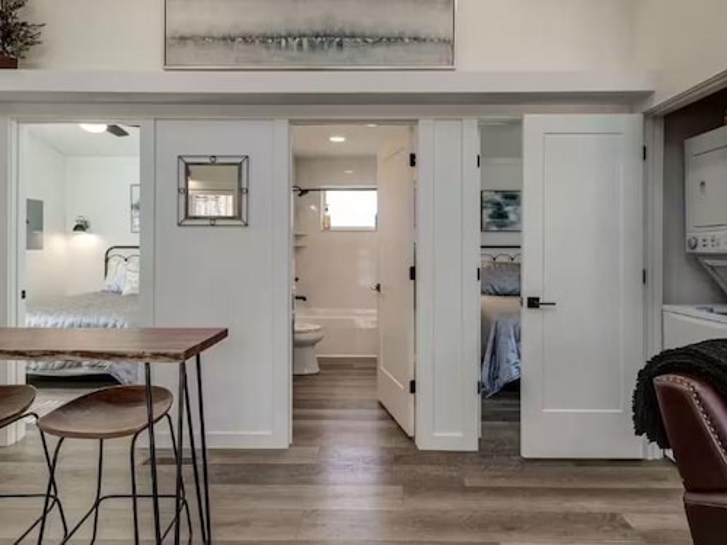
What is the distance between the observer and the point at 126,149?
6.39 meters

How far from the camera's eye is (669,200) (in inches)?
124

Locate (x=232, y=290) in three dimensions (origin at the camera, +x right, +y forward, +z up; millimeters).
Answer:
(-788, 3257, -110)

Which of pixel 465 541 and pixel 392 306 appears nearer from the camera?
pixel 465 541

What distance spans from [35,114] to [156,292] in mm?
1278

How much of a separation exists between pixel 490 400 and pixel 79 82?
362cm

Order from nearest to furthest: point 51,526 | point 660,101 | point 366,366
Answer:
point 51,526
point 660,101
point 366,366

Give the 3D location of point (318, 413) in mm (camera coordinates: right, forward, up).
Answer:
(-334, 4006, -1041)

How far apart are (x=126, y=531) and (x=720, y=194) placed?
10.6 feet

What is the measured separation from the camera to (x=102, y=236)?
6.60 metres

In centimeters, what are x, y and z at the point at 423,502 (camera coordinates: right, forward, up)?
(29, 258, -110)

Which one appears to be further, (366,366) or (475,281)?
(366,366)

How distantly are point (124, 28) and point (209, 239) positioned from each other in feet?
4.50

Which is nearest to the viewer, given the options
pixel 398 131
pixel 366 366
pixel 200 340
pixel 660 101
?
pixel 200 340

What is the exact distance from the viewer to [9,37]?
3.08 m

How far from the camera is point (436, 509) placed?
2.51 meters

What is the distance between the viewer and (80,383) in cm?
478

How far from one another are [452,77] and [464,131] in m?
0.34

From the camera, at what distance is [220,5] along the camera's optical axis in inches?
127

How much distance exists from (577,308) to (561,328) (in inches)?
5.8

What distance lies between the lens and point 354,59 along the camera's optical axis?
320 centimetres

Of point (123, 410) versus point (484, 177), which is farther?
point (484, 177)

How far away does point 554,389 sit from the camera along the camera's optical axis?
10.1 feet
